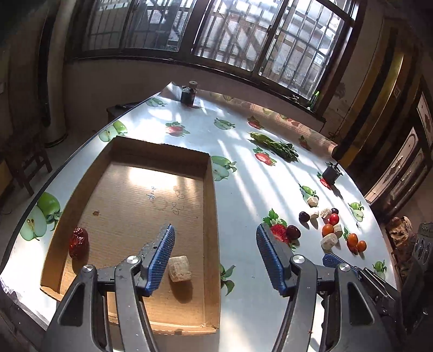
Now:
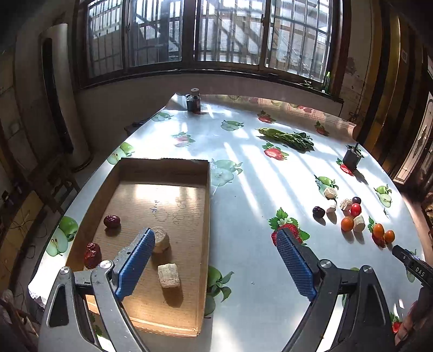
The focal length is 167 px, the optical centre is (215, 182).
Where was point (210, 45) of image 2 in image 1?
[210, 42]
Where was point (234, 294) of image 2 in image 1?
[237, 288]
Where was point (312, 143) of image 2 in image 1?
[297, 155]
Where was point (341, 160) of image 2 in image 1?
[321, 174]
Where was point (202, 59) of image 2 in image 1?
[199, 55]
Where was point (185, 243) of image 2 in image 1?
[186, 234]
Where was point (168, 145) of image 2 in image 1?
[162, 132]
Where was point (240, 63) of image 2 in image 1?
[235, 66]
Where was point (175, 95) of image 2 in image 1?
[170, 84]
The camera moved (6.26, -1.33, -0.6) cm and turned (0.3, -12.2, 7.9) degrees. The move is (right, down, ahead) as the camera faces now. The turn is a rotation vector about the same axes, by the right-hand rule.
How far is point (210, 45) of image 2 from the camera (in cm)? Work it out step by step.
Match in image 1: (210, 42)
Lens distortion: too large to triangulate
Depth by eye ≈ 101.8 cm
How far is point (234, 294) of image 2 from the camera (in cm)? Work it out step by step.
Match in image 1: (237, 288)
Lens distortion: too large to triangulate
Depth by eye ≈ 18.1 cm
